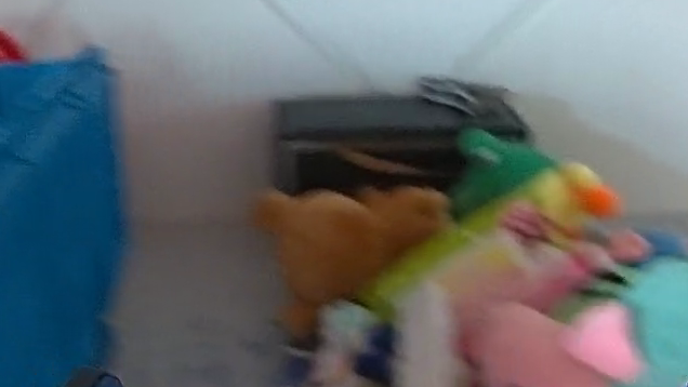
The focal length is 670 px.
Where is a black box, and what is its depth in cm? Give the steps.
Location: (330, 141)
Edges: (275, 139), (529, 134)
Size in pixels = sqrt((529 - 275)^2 + (139 - 134)^2) = 254 px
True size: about 27.2 cm
Distance = focal length * true size / size in pixels = 670 * 27.2 / 254 = 71.7 cm
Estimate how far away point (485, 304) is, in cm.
53.1
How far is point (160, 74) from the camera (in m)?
0.76
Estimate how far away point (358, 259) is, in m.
0.60
